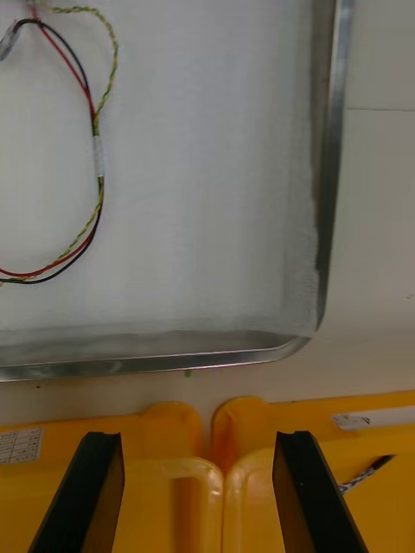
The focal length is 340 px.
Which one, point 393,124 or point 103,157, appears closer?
point 103,157

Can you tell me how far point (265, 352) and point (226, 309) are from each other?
0.04 metres

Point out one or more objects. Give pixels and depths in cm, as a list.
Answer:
- metal tray [334, 129]: 20.6 cm

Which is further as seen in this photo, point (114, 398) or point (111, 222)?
point (114, 398)

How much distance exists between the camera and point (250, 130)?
221 mm

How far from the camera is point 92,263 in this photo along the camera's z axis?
0.23 meters

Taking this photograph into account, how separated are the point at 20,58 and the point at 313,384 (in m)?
0.31

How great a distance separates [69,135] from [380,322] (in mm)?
271

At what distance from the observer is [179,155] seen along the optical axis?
21.8 cm

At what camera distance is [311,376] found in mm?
285

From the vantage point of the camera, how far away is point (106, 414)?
0.27 meters

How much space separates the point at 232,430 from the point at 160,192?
0.18 m

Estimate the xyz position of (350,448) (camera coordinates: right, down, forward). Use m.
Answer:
(0.101, 0.116, 0.227)

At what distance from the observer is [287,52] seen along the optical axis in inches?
8.34

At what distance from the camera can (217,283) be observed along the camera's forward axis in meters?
0.24

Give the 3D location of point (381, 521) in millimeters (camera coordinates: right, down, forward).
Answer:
(184, 249, 343)

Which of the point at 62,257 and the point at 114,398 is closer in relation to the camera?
the point at 62,257

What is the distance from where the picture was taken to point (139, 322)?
0.24 meters
